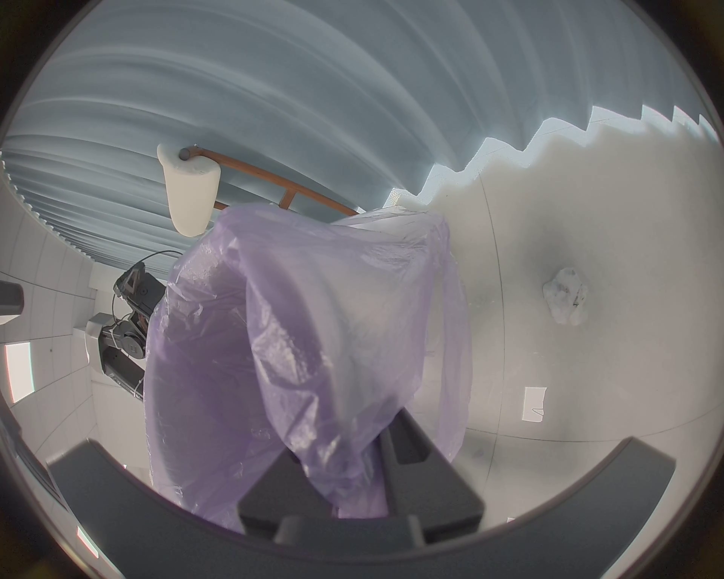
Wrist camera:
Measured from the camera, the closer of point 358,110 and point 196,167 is point 196,167.
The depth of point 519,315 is 366 mm.
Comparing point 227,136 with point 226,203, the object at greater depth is point 226,203.
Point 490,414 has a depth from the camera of 361 mm.
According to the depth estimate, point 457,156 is 457 mm from the camera.
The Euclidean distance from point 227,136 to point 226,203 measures 309 mm.
